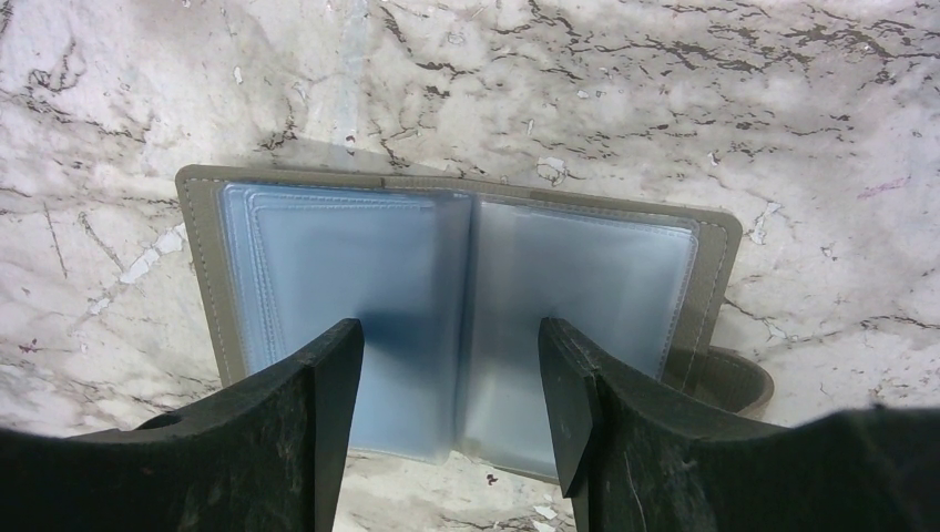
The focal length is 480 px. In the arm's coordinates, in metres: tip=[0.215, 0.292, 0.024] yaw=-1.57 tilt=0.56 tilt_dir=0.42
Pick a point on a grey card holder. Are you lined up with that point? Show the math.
Grey card holder: pixel (448, 259)
Spot straight below the gripper: (451, 328)
Error right in the picture: about 0.000 m
Error up in the picture: about 0.022 m
Picture right, in the arm's axes = (cos(yaw), sin(yaw)) = (cos(-1.57), sin(-1.57)) = (0.001, -1.000)
Picture up, in the arm's axes = (-sin(yaw), cos(yaw)) = (1.000, 0.001)
Move = error right * picture right + error up * picture up = 0.000 * (0.001, -1.000) + 0.022 * (1.000, 0.001) = (0.022, 0.000) m
Goal = tip + move = (0.215, 0.292) + (0.022, 0.000) = (0.237, 0.292) m
Length of the move = sqrt(0.022^2 + 0.000^2) = 0.022 m
Lined up (within 0.02 m)? 0.022 >= 0.02, so no
